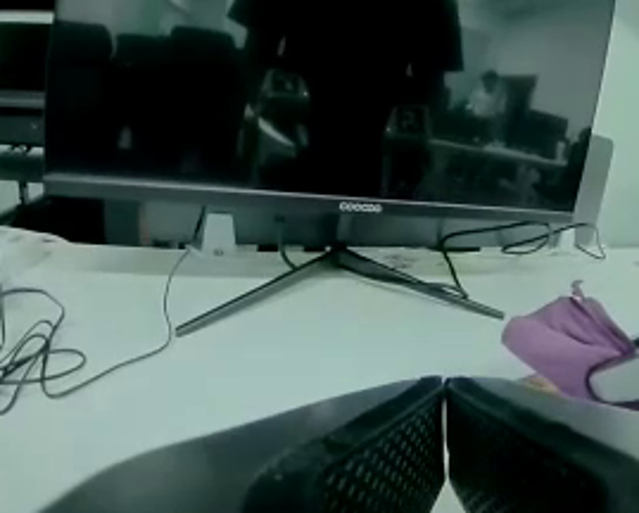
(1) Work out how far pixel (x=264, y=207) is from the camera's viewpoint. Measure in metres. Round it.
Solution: 0.35 m
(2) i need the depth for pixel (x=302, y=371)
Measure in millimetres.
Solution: 289 mm
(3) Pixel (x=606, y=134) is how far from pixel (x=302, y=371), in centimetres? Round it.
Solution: 113 cm
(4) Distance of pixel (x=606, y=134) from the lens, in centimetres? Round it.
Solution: 82 cm
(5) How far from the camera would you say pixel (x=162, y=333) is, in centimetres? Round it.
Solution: 32 cm
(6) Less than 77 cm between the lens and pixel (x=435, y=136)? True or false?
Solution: true
